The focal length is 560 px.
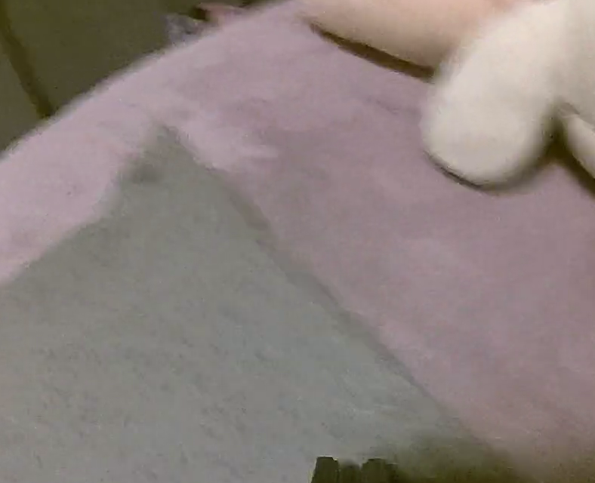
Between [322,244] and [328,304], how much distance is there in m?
0.04

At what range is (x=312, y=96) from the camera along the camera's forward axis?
13.79 inches

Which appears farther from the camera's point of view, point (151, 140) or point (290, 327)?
point (151, 140)

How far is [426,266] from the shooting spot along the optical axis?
22.6 centimetres

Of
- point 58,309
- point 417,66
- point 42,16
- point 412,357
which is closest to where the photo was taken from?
point 412,357

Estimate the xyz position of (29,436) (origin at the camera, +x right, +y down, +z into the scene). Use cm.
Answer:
(-11.4, 7.6, 20.5)

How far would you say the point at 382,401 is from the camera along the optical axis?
184mm

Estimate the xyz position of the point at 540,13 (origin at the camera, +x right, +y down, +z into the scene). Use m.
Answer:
(0.105, -0.108, 0.224)

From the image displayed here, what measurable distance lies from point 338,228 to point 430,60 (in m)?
0.14

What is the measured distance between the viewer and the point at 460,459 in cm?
16.2

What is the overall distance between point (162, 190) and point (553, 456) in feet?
0.78

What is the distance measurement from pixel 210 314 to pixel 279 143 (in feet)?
0.41

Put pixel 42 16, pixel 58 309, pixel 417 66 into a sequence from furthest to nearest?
pixel 42 16 → pixel 417 66 → pixel 58 309

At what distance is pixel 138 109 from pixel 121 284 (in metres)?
0.19

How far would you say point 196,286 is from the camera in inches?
9.55

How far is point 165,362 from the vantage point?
0.706 feet

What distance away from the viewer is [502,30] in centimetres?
23.6

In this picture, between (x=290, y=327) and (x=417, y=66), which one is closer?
(x=290, y=327)

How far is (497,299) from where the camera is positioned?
20.7 centimetres

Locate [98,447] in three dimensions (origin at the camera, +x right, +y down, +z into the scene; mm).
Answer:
(-77, 75, 193)

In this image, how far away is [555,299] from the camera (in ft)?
0.66
